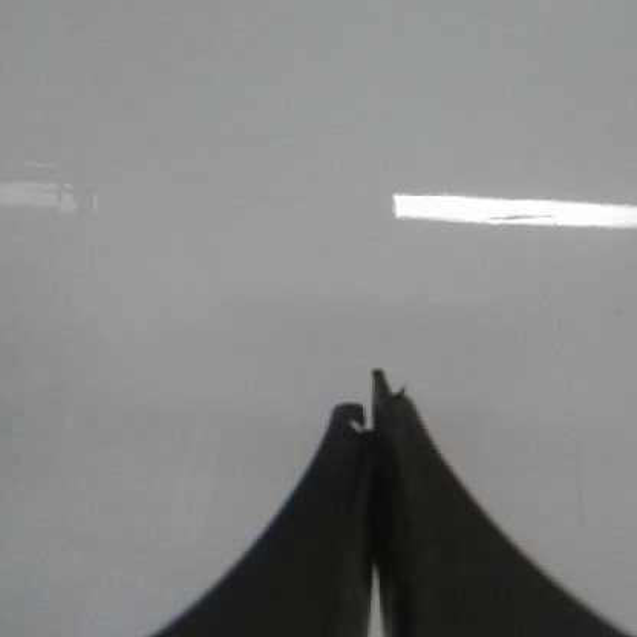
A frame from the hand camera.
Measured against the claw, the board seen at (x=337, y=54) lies left.
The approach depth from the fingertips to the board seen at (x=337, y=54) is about 0.33 meters.
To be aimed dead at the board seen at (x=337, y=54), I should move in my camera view up.
